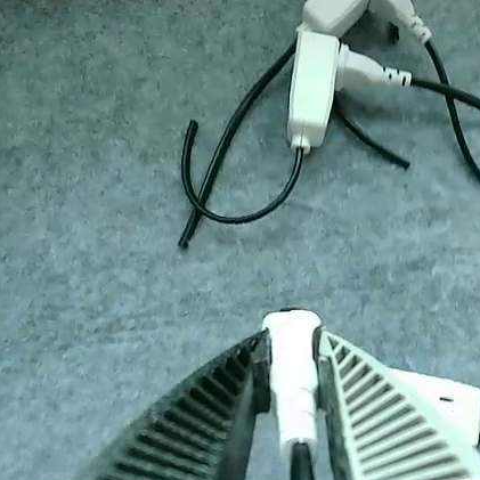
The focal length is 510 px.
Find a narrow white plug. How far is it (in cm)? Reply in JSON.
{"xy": [291, 330], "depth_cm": 13.7}
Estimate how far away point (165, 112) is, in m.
0.28
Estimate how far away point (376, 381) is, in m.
0.11
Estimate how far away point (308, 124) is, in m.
0.24
